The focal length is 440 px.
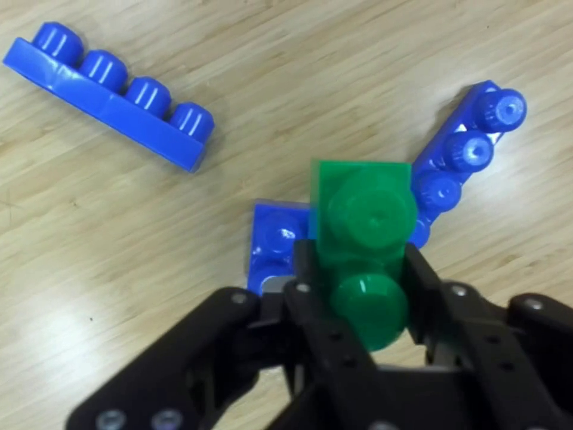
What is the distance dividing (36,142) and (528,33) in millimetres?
342

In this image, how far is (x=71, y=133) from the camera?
11.61 inches

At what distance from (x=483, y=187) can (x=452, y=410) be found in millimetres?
259

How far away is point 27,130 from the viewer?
11.54 inches

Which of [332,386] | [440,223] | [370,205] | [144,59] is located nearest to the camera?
[332,386]

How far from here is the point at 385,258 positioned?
0.483 feet

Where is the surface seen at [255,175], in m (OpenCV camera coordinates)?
(-0.022, -0.027, 0.305)

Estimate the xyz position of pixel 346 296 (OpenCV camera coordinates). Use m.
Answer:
(0.019, 0.025, 0.137)

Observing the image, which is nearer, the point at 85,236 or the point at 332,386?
the point at 332,386

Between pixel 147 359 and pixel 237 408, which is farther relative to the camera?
pixel 237 408

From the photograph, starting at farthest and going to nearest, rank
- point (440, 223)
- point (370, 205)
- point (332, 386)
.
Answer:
point (440, 223) > point (370, 205) > point (332, 386)

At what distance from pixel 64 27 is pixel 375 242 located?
24.2cm

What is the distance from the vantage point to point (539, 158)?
0.314 metres

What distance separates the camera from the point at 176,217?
1.004ft

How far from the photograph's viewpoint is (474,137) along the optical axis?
270mm

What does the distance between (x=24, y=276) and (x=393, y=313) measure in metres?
0.276

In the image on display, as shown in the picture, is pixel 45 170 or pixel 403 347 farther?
pixel 403 347

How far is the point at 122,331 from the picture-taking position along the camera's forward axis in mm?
315

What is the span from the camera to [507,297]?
327mm

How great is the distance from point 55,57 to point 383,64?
0.209m

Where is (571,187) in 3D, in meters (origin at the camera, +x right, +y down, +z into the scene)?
(0.205, -0.020, 0.318)

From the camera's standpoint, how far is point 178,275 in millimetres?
311

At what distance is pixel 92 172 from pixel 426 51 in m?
0.243
